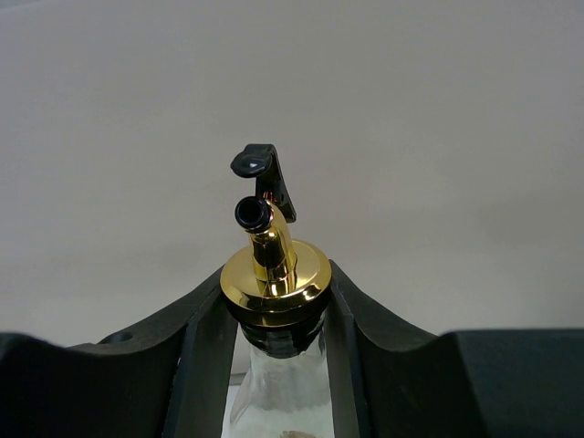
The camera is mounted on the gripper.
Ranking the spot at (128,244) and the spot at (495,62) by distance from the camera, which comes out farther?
spot at (128,244)
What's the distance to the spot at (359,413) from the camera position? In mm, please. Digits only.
66
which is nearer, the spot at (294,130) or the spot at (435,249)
spot at (294,130)
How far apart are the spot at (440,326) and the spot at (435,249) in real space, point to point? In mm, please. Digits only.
156
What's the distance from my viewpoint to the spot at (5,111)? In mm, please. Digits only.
356
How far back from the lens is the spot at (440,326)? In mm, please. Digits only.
530
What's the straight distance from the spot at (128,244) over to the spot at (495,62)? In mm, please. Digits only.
445
